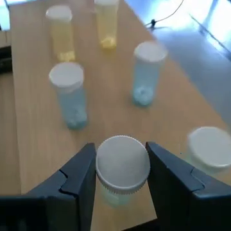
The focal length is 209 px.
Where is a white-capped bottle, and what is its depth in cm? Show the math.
Location: (122, 165)
Endpoints: (114, 136), (130, 195)
Apparent size = √((130 − 114)² + (195 − 136)²) = 61 px
True size ≈ 2.8 cm
Depth = focal length × true size / apparent size = 209 × 2.8 / 61 = 9.6 cm
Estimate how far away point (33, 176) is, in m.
0.173
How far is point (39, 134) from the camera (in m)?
0.197
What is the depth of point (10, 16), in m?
0.332
